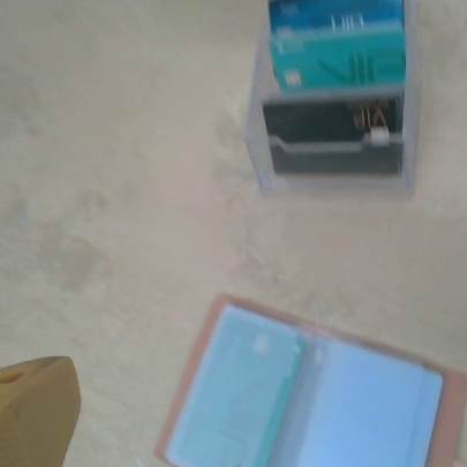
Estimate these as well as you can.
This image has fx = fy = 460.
Which direction, left or right, aligns the end effector with the teal credit card at pixel (226, 430)?
A) left
B) right
Answer: A
In the gripper frame, where vertically is the teal credit card at pixel (226, 430) compared with the gripper's line of pointing?
A) 0.156 m down
B) 0.156 m up
Answer: A
